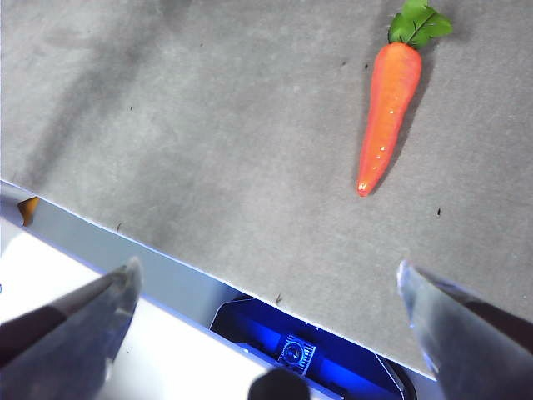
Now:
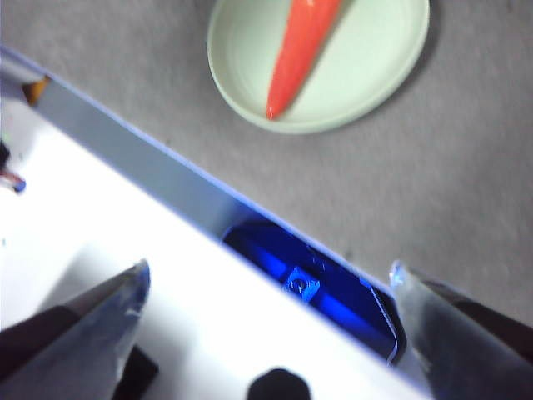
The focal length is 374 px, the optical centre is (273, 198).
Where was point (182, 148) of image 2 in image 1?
[133, 231]
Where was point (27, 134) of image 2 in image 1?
[2, 243]
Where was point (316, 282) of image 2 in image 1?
[313, 346]
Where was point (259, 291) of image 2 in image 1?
[208, 349]
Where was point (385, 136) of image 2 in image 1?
[296, 189]
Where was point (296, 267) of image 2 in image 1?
[291, 335]
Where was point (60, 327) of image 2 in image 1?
on the gripper
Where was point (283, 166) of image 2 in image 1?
[218, 230]
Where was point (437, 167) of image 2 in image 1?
[341, 208]
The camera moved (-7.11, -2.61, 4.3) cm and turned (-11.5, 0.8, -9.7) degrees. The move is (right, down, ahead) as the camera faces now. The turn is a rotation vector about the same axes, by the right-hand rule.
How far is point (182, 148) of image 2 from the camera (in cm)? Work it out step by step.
In image 1: (133, 231)
Lens distortion: small
With the camera's turn undone = (133, 231) rotated by (11.5, -0.8, 9.7) degrees = (129, 131)
Disparity in x = 129 - 182 = -53 px
Pixels from centre = 129 - 273 = -144 px
Depth = (focal length × move right - pixels from centre × move ahead) / disparity = (374 × (-7.11) - (-144) × 4.3) / (-53) = (-2659.14 - (-619.2)) / (-53) = -2039.94 / (-53) = 38.5 cm
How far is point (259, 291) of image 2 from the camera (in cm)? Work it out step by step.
In image 1: (208, 349)
Lens distortion: small
With the camera's turn undone = (208, 349) rotated by (11.5, -0.8, 9.7) degrees = (189, 255)
Disparity in x = 189 - 259 = -70 px
Pixels from centre = 189 - 273 = -84 px
Depth = (focal length × move right - pixels from centre × move ahead) / disparity = (374 × (-7.11) - (-84) × 4.3) / (-70) = (-2659.14 - (-361.2)) / (-70) = -2297.94 / (-70) = 32.8 cm
